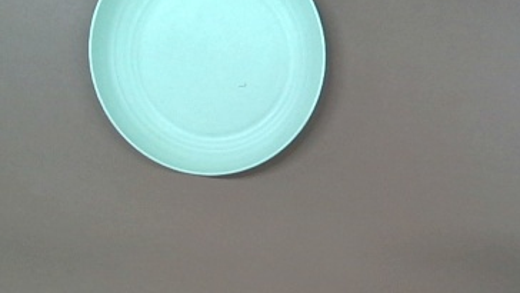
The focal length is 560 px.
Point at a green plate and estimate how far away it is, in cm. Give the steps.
Position in the image: (207, 52)
Endpoints: (89, 53), (326, 53)
Span in the image = 326 - 89 = 237 px
Real span ≈ 22.9 cm
Depth = focal length × real span / span in the image = 560 × 22.9 / 237 = 54.1 cm
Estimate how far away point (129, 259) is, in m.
0.60
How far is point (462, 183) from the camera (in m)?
0.57
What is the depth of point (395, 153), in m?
0.56
